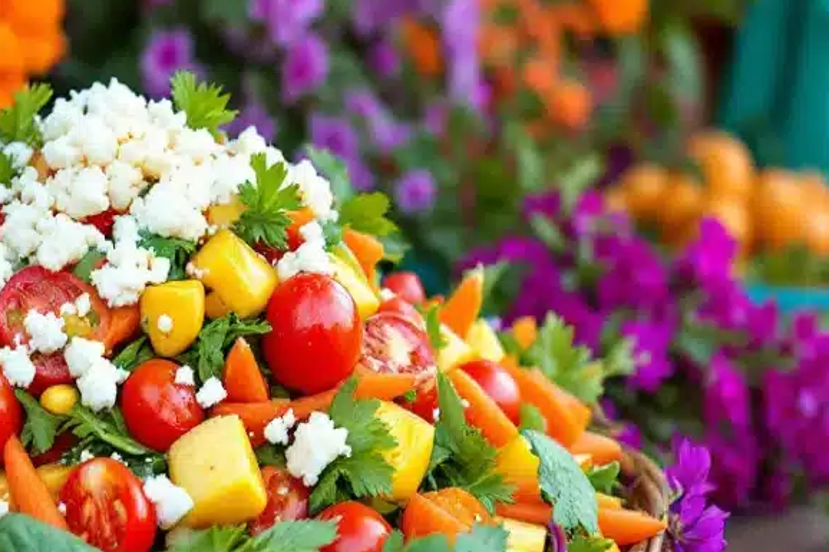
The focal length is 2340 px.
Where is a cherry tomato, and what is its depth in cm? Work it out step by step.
Position in the image: (311, 334)
Opposite edges: (311, 271), (311, 395)
Size in the image = 395 − 271 = 124 px
True size ≈ 3.3 cm
Depth = focal length × true size / size in the image = 2340 × 3.3 / 124 = 62.3 cm
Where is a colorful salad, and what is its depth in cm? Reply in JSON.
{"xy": [96, 417], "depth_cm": 61.5}
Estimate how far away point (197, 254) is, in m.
0.633
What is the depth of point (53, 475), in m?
0.605
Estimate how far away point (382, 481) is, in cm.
60.6
